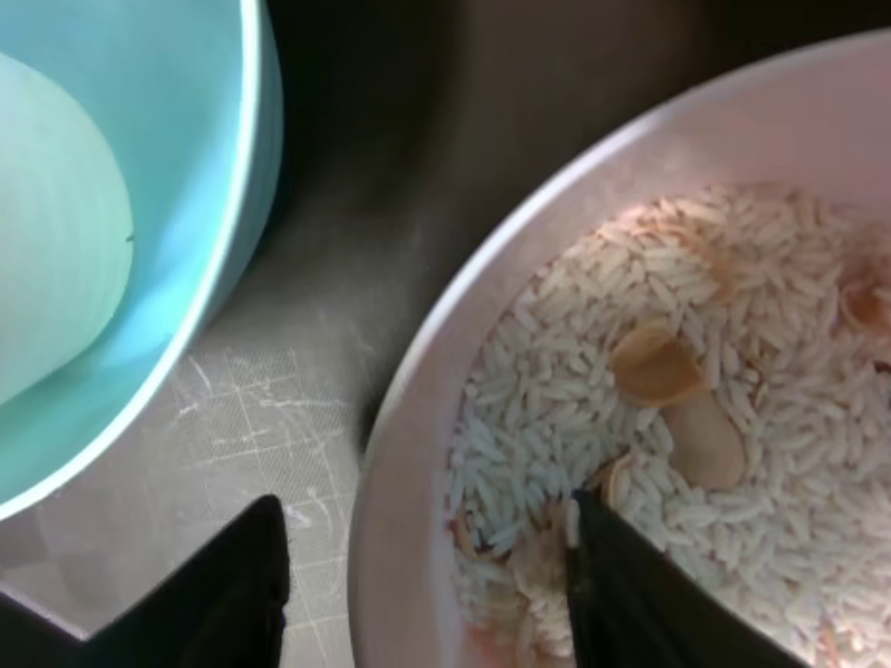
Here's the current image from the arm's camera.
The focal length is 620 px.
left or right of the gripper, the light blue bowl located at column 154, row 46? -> left
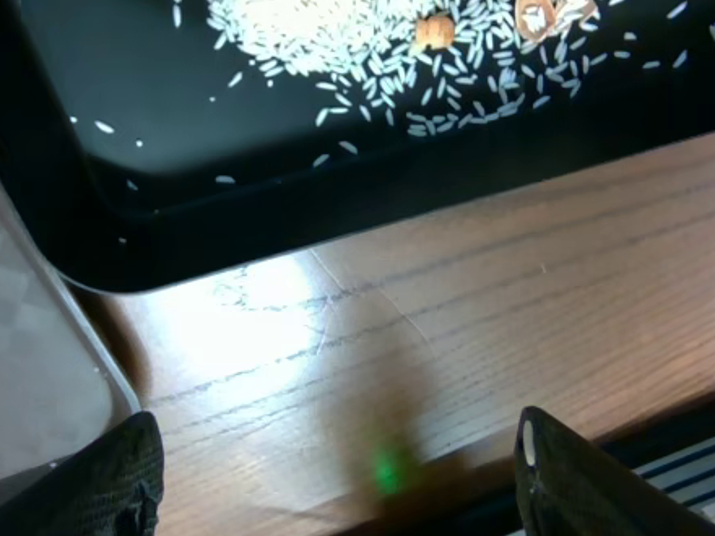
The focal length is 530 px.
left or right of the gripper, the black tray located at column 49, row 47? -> left
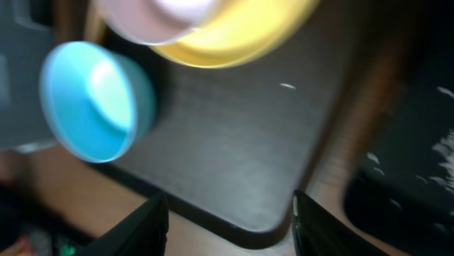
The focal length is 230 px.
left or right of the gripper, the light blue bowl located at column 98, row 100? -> left
